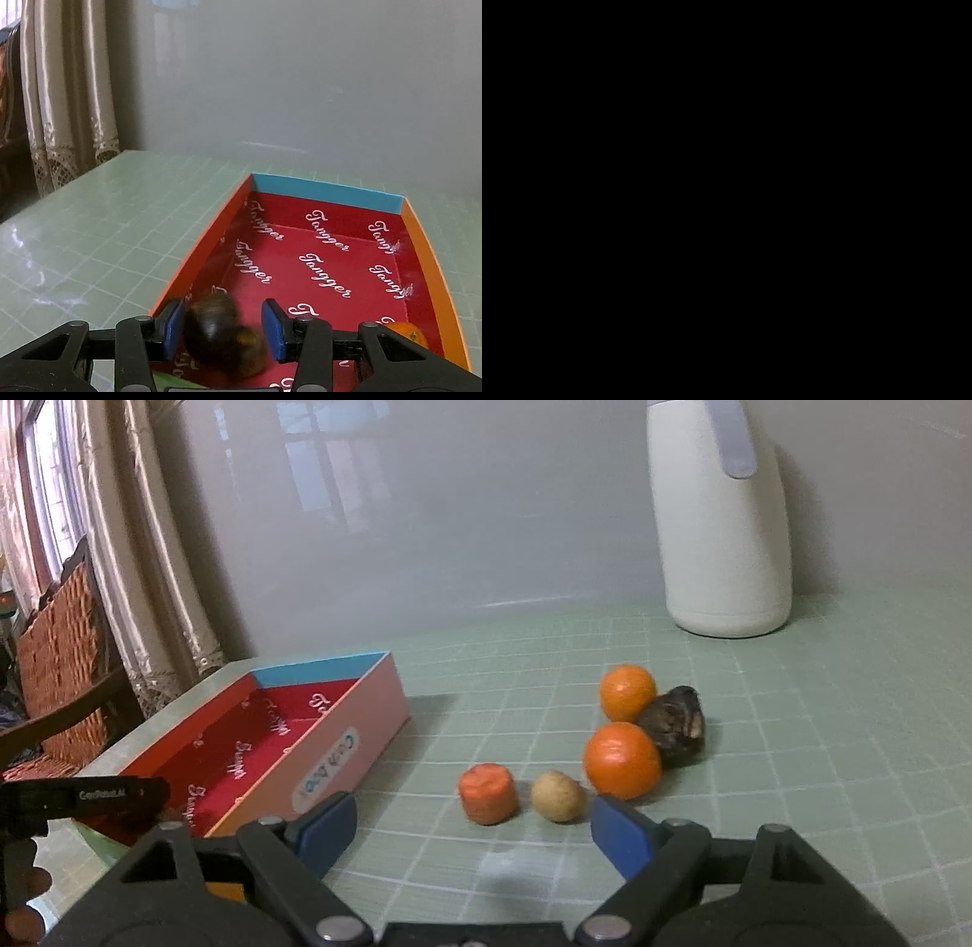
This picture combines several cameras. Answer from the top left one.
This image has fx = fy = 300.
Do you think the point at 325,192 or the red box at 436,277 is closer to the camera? the red box at 436,277
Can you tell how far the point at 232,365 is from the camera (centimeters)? 14.7 cm
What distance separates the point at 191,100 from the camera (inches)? 22.9 in
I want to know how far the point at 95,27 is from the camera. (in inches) 19.9 in
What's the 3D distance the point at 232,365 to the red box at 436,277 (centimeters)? 14.8 cm
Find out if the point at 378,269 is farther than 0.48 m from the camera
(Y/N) N
